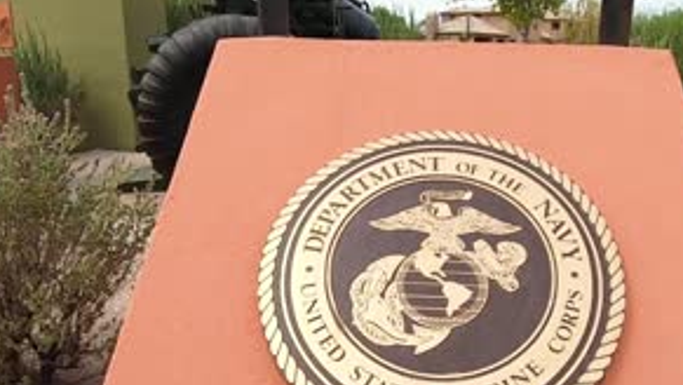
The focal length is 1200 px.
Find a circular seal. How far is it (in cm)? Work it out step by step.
Pixel: (442, 296)
Opposite edges: (259, 278), (620, 311)
Size in pixels = √((620 − 259)² + (311 − 278)²) = 363 px
True size ≈ 45.8 cm
Distance from the camera = focal length × true size ÷ size in pixels = 1200 × 45.8 ÷ 363 = 151.4 cm
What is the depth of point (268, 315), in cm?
150.3
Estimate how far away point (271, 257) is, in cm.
152.4
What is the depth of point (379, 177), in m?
1.55
